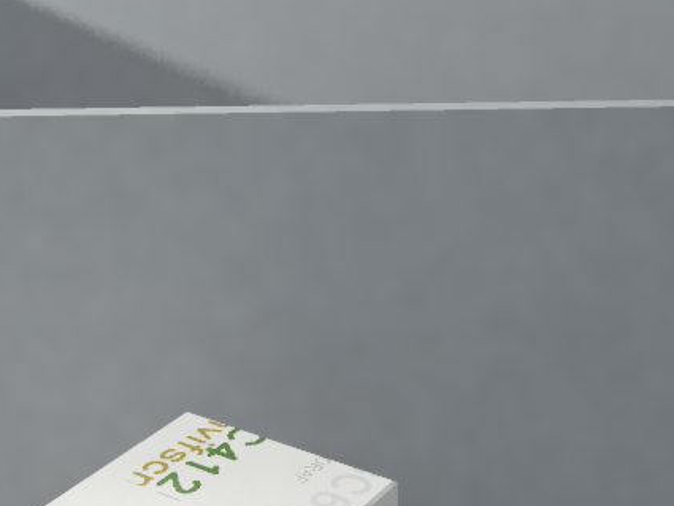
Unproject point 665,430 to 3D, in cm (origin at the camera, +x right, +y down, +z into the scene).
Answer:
(9.4, 5.1, 39.8)

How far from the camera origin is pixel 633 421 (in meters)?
0.397

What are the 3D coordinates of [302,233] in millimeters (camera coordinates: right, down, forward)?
(-9, -5, 376)

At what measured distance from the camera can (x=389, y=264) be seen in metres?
0.379

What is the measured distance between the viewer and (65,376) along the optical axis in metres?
0.395

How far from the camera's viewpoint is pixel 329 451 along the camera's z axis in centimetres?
40.3

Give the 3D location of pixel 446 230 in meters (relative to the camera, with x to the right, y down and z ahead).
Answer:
(0.029, -0.006, 0.375)

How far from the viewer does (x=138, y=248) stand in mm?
379

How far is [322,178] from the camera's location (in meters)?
0.370

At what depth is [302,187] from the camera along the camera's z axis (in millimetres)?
371

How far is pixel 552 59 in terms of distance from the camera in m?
0.759

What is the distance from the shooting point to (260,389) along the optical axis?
395 millimetres
